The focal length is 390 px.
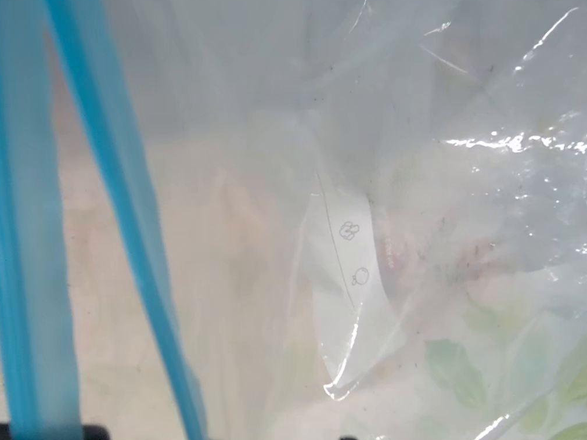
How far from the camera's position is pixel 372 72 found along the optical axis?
256 millimetres

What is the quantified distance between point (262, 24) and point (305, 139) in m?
0.07

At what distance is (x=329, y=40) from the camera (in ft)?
0.84

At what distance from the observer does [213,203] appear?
0.817ft

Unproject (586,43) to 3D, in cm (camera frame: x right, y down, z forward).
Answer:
(18.6, -10.6, 26.5)

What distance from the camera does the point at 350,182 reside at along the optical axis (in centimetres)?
25.3

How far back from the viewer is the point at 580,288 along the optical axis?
0.26 meters

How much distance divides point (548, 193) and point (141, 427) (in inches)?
11.63

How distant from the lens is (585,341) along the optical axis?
25.9 centimetres

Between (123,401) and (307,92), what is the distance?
219mm

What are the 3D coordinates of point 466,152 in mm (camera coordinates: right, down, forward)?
(109, -39, 258)

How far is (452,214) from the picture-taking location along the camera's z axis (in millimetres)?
256

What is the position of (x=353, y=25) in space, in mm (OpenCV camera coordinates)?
(38, -116, 257)

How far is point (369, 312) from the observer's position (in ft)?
0.83

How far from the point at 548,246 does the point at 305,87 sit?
18.1cm

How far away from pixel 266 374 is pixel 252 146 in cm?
13.6

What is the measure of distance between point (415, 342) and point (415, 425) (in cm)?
4.9

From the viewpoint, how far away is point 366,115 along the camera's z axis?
0.838ft
